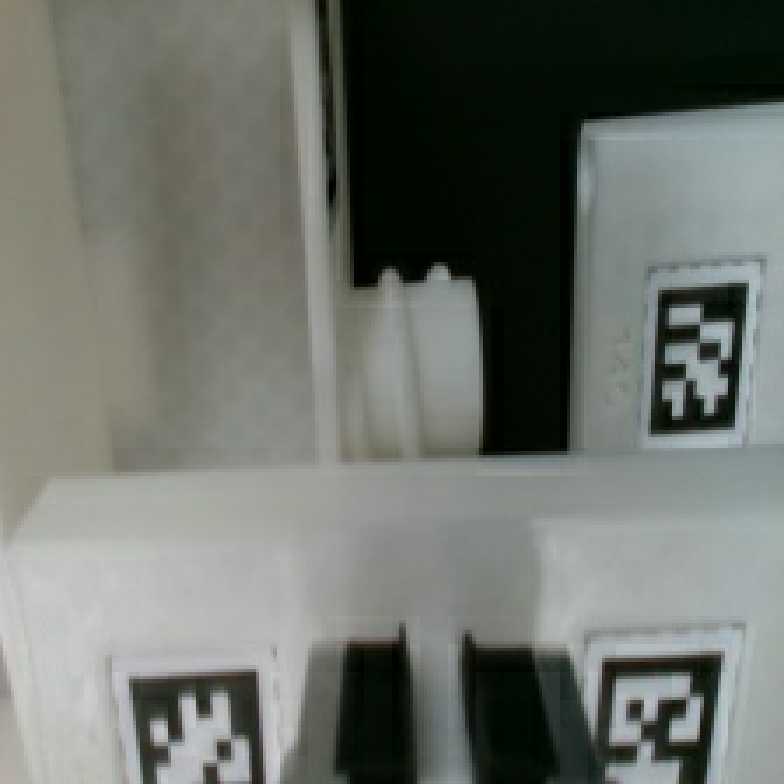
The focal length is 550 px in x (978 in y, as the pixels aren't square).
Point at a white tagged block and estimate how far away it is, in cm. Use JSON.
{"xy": [204, 719], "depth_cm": 7.6}
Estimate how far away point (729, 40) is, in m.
0.122
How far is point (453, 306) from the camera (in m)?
0.099
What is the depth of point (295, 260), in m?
0.130
